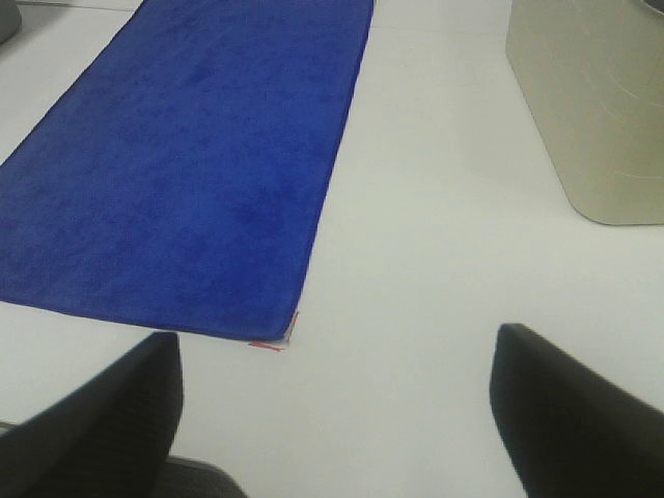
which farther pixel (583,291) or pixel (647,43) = pixel (583,291)
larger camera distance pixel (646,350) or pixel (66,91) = pixel (66,91)
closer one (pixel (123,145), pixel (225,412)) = pixel (225,412)
